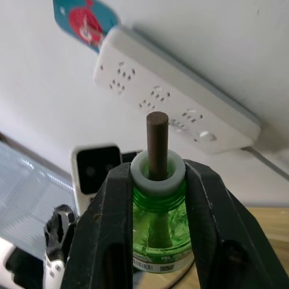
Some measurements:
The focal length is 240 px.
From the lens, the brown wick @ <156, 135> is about 0.080m away.
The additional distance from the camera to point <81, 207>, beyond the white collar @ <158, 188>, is 0.134m.
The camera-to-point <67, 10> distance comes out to 0.262m.
